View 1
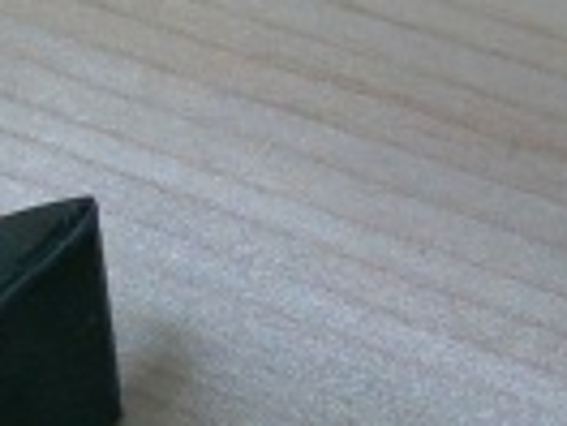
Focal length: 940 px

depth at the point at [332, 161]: 4 inches.
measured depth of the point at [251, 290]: 4 inches.
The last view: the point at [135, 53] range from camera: 5 inches.
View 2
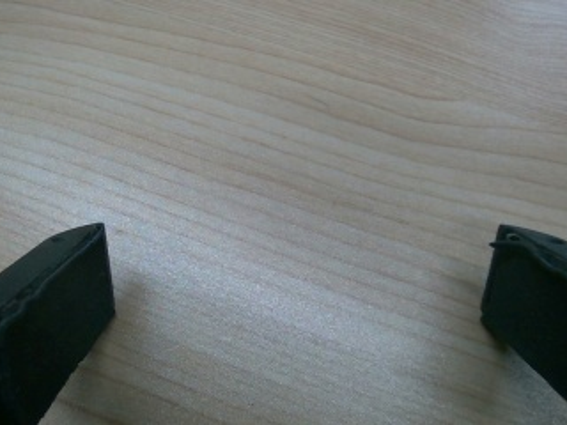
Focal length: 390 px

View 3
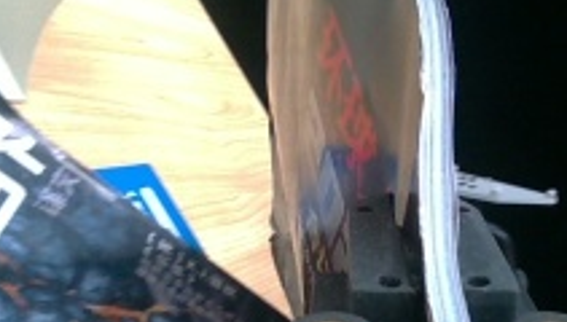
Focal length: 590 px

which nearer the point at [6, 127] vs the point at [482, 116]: The point at [6, 127].
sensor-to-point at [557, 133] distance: 42 inches.
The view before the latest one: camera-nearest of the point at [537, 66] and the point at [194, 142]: The point at [194, 142].
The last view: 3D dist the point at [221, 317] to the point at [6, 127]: 5 inches.
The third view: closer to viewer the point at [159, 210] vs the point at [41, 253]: The point at [41, 253].
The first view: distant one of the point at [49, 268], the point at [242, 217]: The point at [242, 217].
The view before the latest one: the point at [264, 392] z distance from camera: 3 inches.
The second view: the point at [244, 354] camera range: 4 inches.
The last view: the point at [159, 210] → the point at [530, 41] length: 38 inches.
